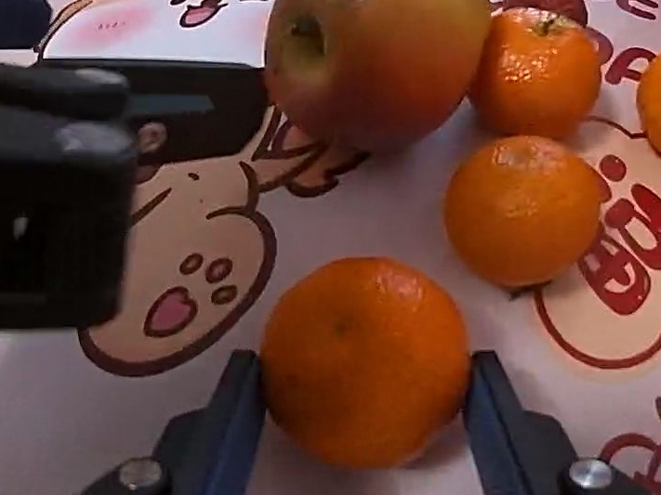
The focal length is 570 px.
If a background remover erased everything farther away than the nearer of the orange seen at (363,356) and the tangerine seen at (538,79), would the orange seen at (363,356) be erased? no
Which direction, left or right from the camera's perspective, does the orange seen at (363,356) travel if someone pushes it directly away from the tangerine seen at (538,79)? left
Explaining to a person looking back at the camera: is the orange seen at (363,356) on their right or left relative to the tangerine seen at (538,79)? right
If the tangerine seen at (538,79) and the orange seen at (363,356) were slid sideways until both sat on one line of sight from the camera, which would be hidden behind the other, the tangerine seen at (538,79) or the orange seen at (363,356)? the tangerine
